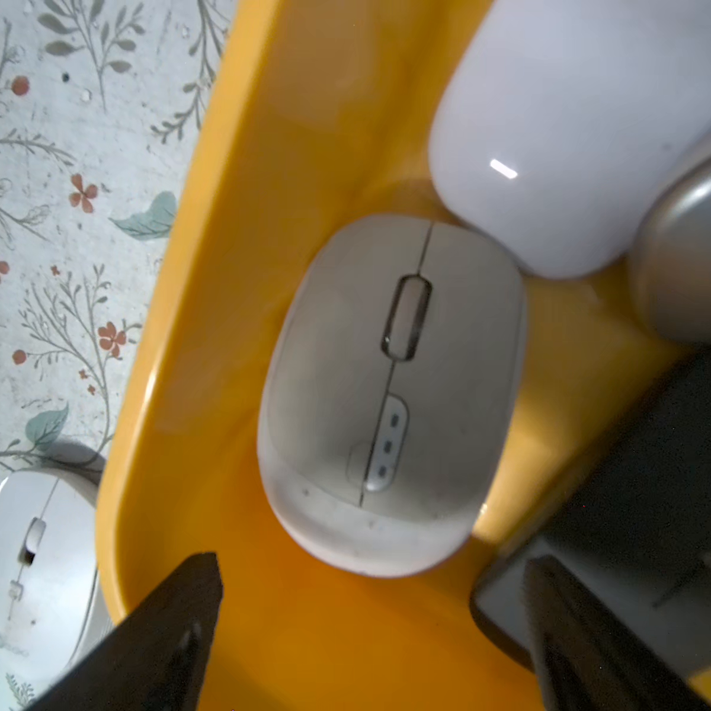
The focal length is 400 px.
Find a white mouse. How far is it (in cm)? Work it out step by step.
Location: (401, 344)
Edge pixels: (345, 569), (433, 223)
Size in the image = sqrt((433 - 345)^2 + (569 - 223)^2) = 357 px
Real size: about 8.4 cm
Distance from the camera = focal length * real size / size in the image = 400 * 8.4 / 357 = 9.4 cm
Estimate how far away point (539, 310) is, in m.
0.113
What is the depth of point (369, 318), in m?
0.090
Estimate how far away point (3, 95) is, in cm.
14.6
